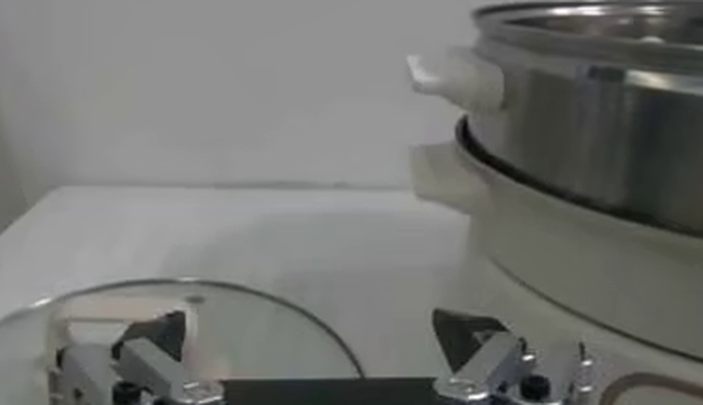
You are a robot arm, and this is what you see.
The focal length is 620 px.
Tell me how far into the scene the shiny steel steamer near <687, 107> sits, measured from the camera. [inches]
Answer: About 9.7 in.
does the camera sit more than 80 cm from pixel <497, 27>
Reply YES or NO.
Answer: NO.
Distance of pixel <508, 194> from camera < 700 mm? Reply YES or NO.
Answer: YES.
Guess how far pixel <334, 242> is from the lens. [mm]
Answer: About 575 mm.
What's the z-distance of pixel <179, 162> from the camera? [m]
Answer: About 0.686 m.
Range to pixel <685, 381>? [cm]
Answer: About 28.4 cm.
